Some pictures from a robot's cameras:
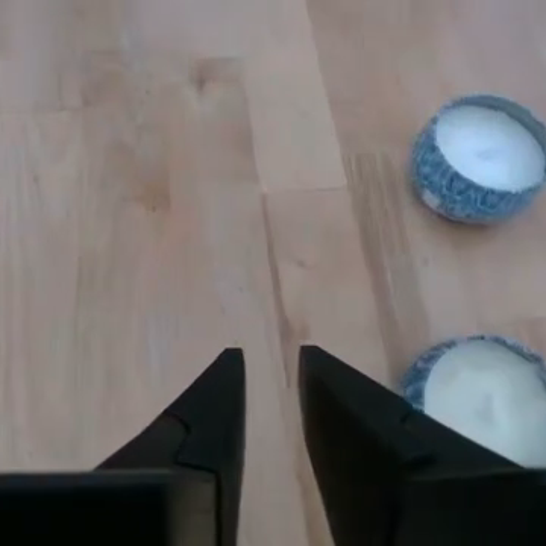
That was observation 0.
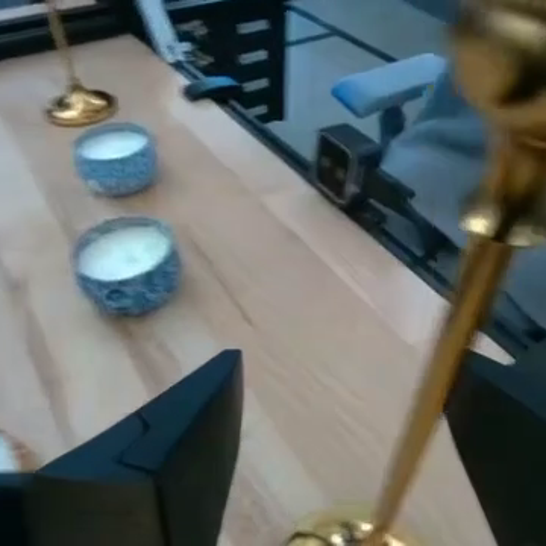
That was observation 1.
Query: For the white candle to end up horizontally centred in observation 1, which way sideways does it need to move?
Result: right
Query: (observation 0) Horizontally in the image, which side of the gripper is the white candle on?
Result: right
